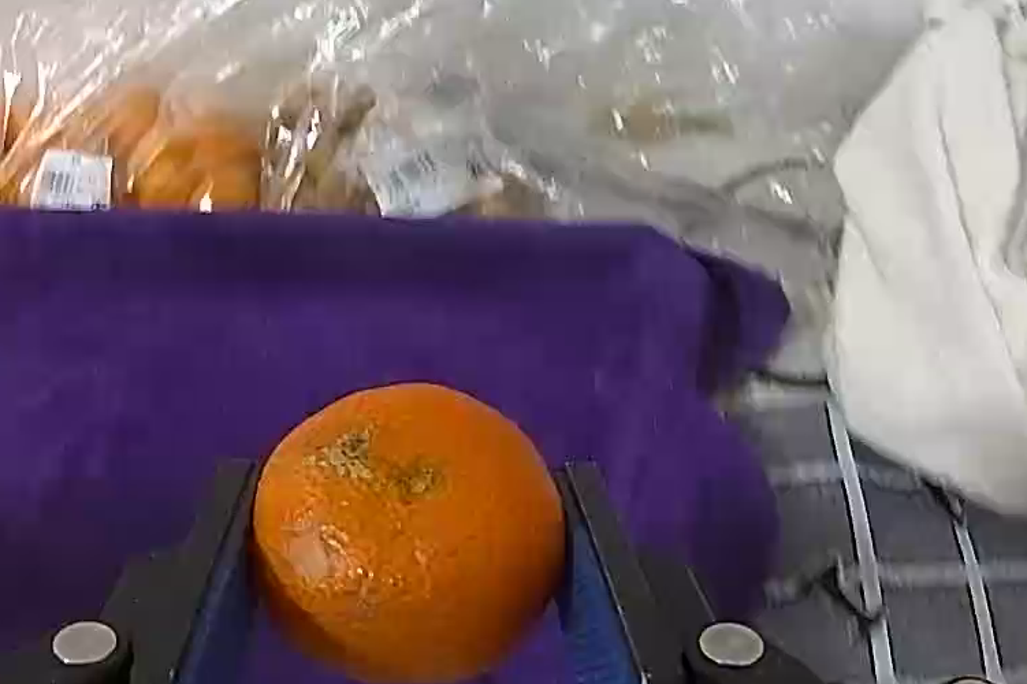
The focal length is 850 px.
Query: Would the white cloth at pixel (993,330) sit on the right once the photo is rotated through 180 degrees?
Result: no
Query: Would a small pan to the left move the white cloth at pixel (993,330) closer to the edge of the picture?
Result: yes
